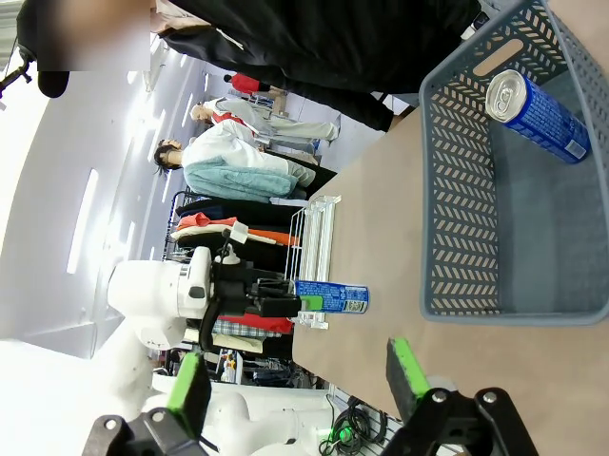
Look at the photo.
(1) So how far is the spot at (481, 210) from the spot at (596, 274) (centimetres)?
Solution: Approximately 19.5 centimeters
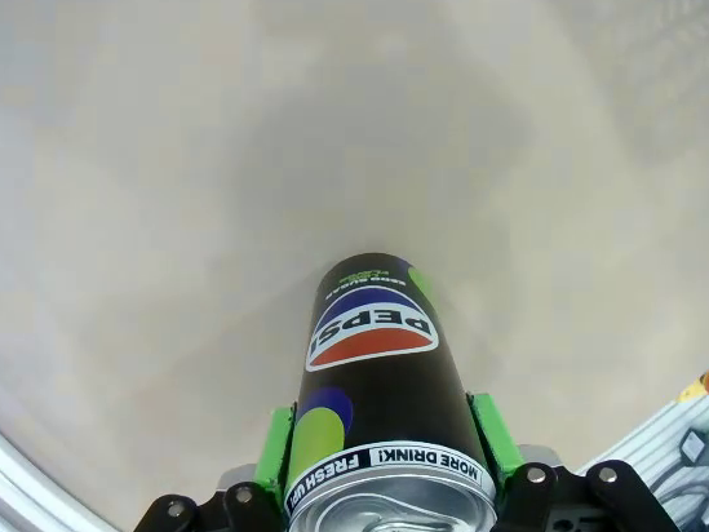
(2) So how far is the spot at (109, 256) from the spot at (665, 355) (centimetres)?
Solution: Approximately 34.7 centimeters
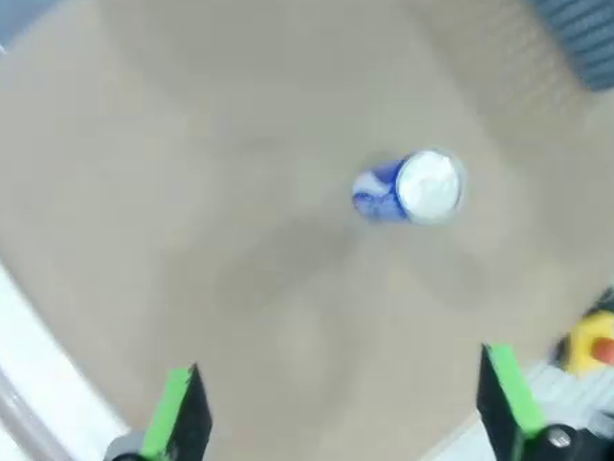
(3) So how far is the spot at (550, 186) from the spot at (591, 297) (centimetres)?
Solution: Approximately 14.2 centimeters
